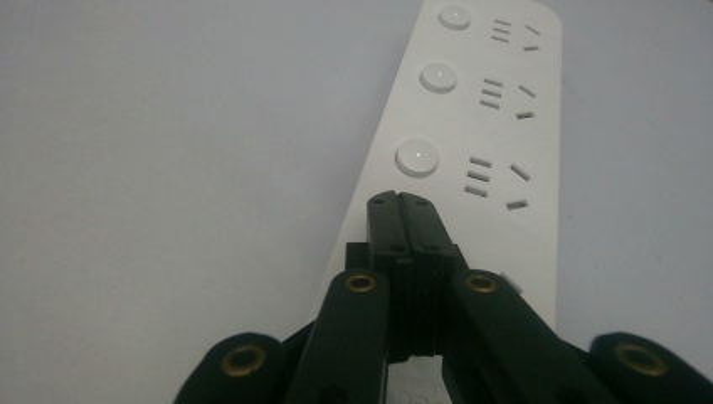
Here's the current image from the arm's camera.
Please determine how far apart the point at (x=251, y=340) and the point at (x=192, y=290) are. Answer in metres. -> about 0.083 m
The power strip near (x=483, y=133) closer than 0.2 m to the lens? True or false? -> true
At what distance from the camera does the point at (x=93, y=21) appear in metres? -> about 0.196 m
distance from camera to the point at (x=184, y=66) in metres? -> about 0.185 m
